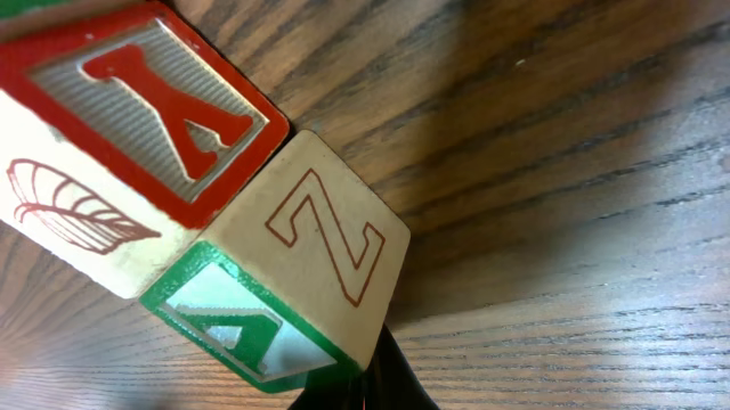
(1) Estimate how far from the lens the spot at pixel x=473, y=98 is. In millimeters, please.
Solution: Approximately 55 mm.
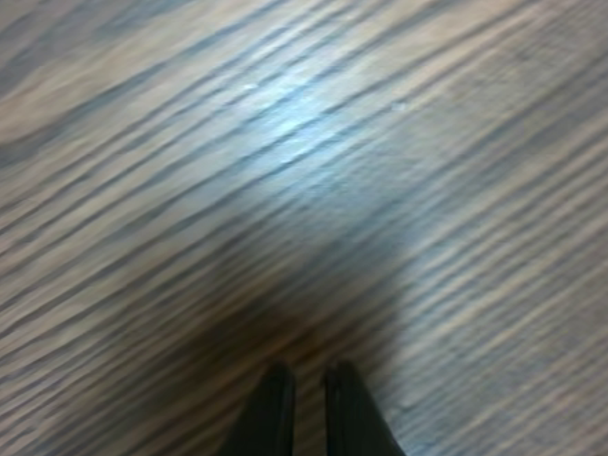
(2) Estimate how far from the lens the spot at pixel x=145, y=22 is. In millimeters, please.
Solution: Approximately 107 mm.
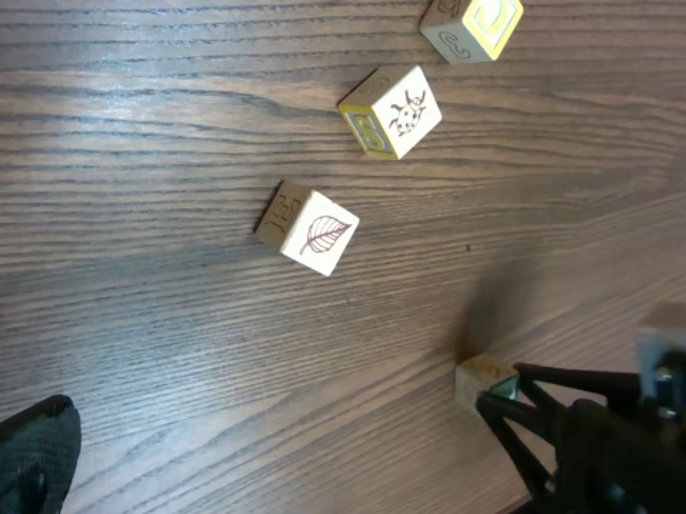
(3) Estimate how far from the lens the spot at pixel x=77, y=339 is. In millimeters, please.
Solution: Approximately 191 mm.
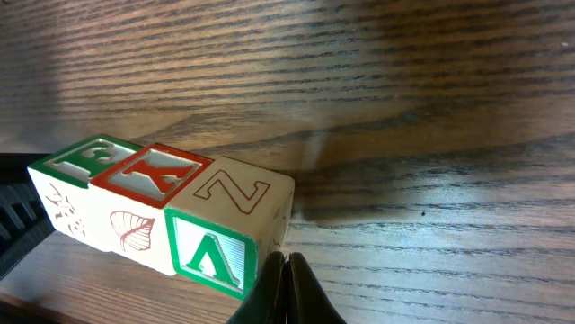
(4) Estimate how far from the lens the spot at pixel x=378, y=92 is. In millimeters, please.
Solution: Approximately 77 mm.
